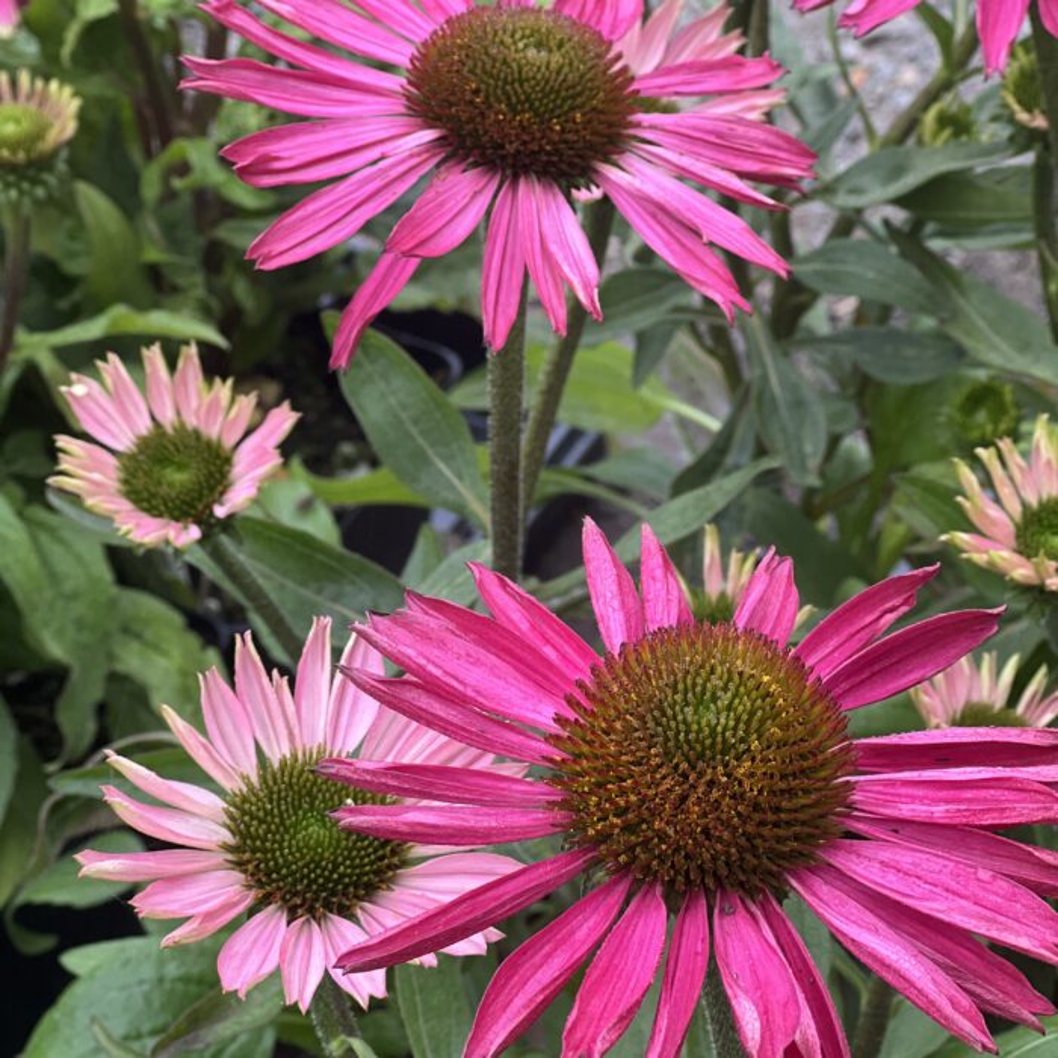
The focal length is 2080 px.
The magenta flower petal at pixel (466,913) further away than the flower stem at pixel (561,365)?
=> No.
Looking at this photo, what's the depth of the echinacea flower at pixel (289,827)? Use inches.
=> 11.7
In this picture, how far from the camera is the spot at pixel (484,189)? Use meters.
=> 0.329
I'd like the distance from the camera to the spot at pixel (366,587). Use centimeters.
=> 38.6
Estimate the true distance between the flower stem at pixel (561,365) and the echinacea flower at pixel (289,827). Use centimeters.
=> 11.8
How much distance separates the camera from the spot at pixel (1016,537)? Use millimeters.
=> 353
